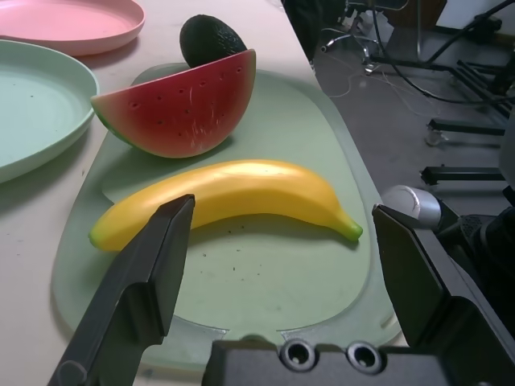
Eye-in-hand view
[INFO] the watermelon at (175, 116)_width (mm): 61
[INFO] the watermelon at (175, 116) vs the pink plate at (74, 27) nearer camera: watermelon
